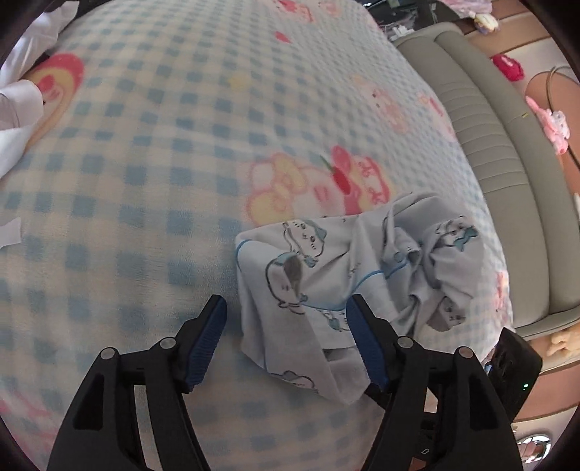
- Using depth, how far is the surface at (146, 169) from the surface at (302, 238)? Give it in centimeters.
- 10.9 centimeters
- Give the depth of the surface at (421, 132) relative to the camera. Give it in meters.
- 0.410 meters
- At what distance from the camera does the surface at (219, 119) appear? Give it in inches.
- 6.1 inches
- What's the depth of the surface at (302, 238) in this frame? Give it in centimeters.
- 14.2 centimeters
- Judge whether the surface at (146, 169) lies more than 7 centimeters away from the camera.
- yes
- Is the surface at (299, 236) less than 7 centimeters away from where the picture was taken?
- no
